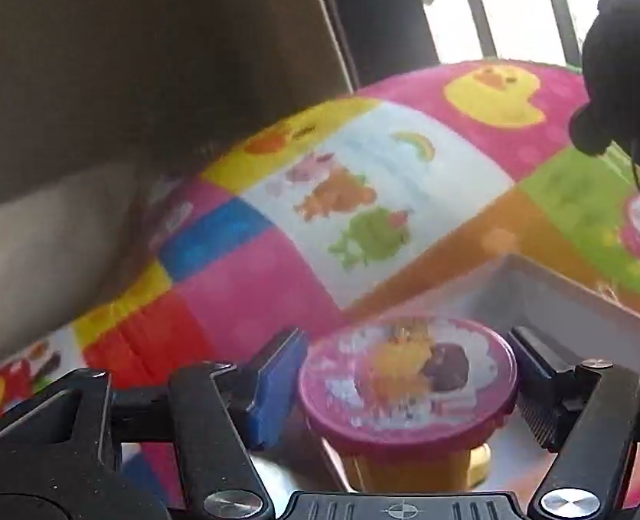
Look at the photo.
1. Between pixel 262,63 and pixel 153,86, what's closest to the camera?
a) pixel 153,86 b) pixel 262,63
b)
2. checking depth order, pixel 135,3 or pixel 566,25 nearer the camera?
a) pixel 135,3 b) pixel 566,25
a)
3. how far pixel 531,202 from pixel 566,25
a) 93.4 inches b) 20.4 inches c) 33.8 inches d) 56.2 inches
a)
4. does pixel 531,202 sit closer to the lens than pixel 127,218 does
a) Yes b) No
a)
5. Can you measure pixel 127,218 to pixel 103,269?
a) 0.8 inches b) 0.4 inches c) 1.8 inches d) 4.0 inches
d)
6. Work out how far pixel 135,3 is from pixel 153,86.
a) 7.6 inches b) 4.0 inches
a)
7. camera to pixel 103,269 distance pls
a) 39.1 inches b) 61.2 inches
a)
